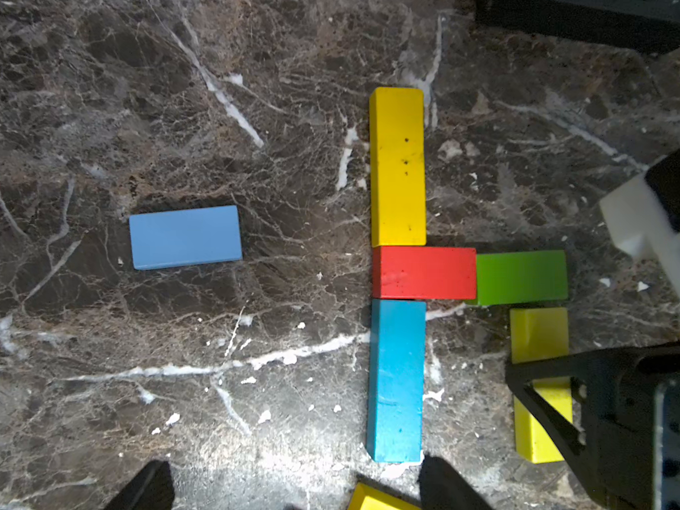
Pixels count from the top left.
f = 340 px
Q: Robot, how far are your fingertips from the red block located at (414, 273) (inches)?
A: 5.5 inches.
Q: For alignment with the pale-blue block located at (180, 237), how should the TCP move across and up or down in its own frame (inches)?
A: Left 2.5 inches / up 0.9 inches.
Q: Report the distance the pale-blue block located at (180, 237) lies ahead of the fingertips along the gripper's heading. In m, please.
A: 0.118 meters.
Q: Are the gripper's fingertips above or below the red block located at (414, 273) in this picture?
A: Below.
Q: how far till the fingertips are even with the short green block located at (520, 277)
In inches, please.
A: 4.9 inches.
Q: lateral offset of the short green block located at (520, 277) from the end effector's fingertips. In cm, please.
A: Right 14.1 centimeters.
